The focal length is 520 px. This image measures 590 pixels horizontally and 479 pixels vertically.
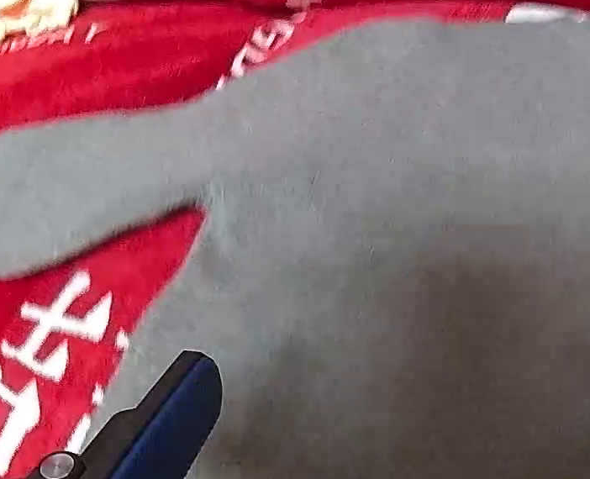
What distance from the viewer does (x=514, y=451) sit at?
0.13 metres

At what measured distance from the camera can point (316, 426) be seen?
0.503 ft

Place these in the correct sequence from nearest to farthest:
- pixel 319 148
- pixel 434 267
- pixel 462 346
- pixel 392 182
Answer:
pixel 462 346 < pixel 434 267 < pixel 392 182 < pixel 319 148

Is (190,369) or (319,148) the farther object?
(319,148)

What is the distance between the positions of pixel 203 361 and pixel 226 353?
6.7 cm

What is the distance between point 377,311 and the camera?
0.17 metres

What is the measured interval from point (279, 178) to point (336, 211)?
3.5 centimetres

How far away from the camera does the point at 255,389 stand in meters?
0.17

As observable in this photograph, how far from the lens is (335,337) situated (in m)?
0.17

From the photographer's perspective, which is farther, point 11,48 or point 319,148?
point 11,48

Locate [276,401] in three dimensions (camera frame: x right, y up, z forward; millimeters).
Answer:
(-8, -52, 162)

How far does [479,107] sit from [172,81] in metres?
0.23

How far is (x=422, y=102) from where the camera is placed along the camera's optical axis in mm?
244

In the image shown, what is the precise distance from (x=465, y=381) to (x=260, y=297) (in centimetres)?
7.8

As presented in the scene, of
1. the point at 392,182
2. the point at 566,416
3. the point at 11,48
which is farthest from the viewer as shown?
the point at 11,48

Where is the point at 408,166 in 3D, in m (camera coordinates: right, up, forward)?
(0.048, 0.031, 0.216)

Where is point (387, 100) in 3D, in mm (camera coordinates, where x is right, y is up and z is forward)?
(45, 70, 251)

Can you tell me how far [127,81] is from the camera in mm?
363

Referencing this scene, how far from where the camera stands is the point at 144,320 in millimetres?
196

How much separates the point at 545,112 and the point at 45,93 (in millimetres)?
365

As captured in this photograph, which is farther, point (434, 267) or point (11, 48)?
point (11, 48)

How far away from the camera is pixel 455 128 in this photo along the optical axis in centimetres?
22.6
